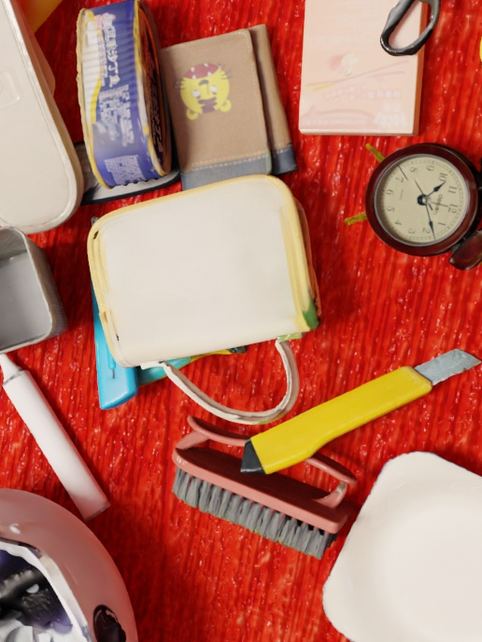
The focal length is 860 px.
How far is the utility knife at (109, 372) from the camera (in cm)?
70.1
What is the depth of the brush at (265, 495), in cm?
66.2
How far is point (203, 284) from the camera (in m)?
0.616
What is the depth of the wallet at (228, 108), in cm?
65.2
